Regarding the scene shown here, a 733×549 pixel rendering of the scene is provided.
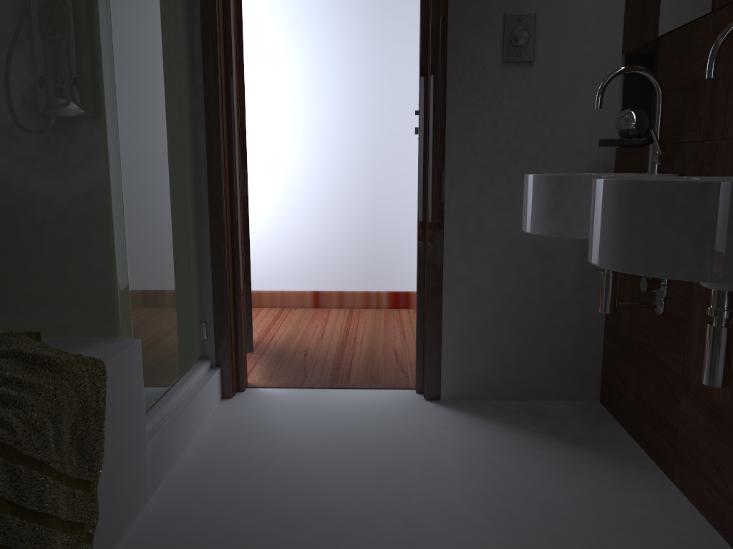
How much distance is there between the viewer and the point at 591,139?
2.26 metres

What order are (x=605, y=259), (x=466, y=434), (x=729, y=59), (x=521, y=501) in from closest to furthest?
(x=605, y=259), (x=729, y=59), (x=521, y=501), (x=466, y=434)

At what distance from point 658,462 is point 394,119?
2527mm

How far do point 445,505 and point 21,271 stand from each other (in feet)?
4.15

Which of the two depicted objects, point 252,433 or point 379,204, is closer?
point 252,433

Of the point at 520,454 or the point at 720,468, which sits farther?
the point at 520,454

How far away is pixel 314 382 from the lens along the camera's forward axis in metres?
2.63

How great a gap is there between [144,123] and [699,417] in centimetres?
171

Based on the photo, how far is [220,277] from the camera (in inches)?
93.9

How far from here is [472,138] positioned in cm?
227

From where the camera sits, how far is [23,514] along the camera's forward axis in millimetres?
1027

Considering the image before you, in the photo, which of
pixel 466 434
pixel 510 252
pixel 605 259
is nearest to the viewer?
pixel 605 259

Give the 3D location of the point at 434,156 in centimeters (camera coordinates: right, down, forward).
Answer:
(25, -43, 229)

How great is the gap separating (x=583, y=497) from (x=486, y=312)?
81 cm

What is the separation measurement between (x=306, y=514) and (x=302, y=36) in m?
2.93

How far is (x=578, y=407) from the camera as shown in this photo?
2367mm

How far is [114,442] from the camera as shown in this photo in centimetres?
149

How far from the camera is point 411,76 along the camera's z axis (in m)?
3.77

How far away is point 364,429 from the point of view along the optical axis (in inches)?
85.7

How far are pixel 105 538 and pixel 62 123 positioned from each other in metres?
1.00

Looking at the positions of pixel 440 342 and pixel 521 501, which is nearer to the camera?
pixel 521 501

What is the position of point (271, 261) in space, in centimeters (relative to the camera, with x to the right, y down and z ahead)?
(-59, -8, 398)

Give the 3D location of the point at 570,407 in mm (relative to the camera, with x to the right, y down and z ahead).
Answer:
(762, 497, 2375)
